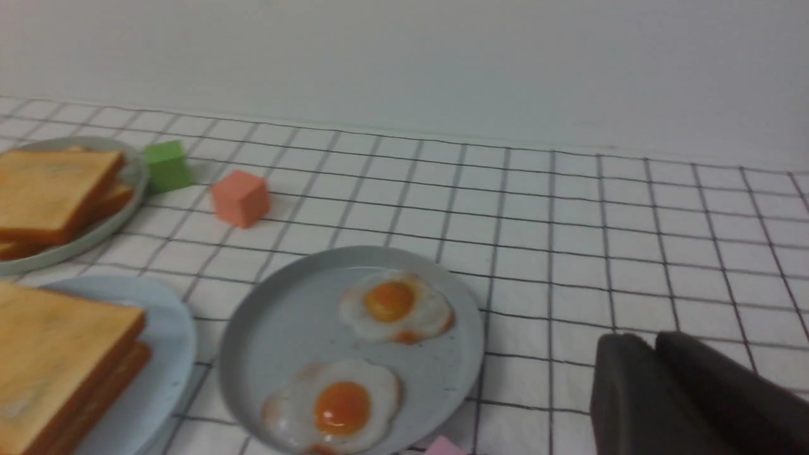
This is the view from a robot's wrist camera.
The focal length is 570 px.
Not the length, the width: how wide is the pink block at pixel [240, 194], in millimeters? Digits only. 57
